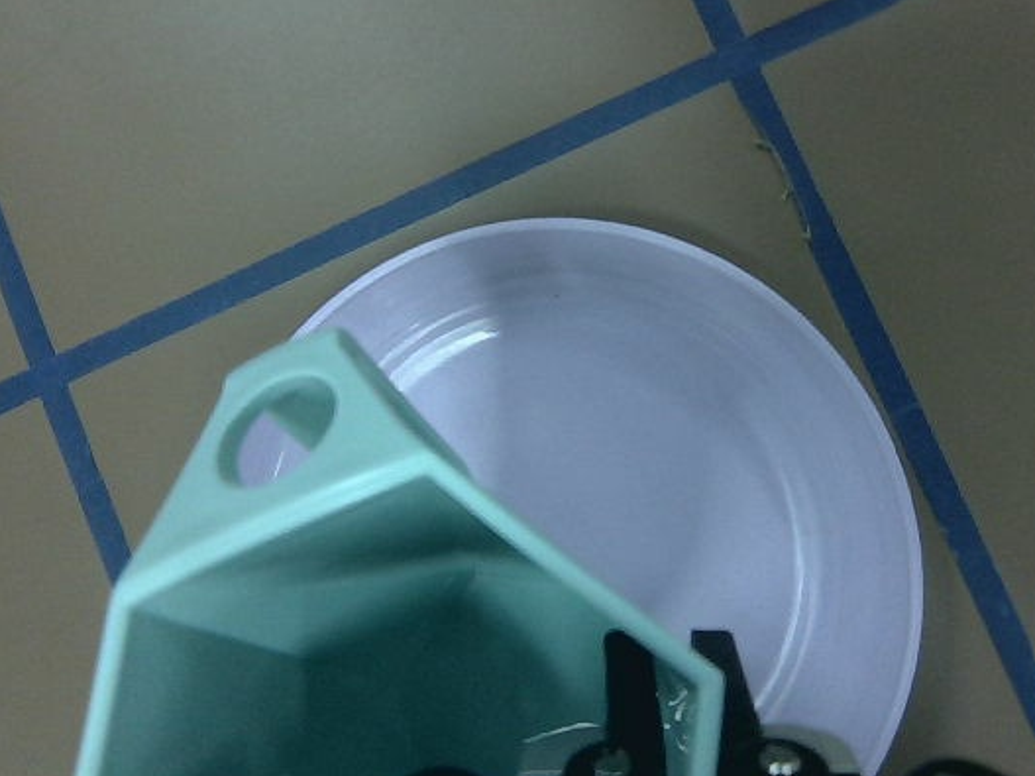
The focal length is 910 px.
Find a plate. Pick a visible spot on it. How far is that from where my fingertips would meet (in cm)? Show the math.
Where the fingertips would meet: at (669, 687), depth ~ 16.0 cm
Plate: at (621, 386), depth ~ 26.8 cm
Ahead = object depth - fingertip depth = 26.8 - 16.0 = 10.8 cm
Right of the fingertips ~ -0.6 cm
Down from the fingertips ~ -5.0 cm
Distance = sqrt(ahead**2 + right**2 + down**2) = sqrt(10.8**2 + (-0.6)**2 + (-5.0)**2) = 11.9 cm
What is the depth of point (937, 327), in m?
0.27
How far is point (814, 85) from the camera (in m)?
0.27
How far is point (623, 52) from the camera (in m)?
0.28
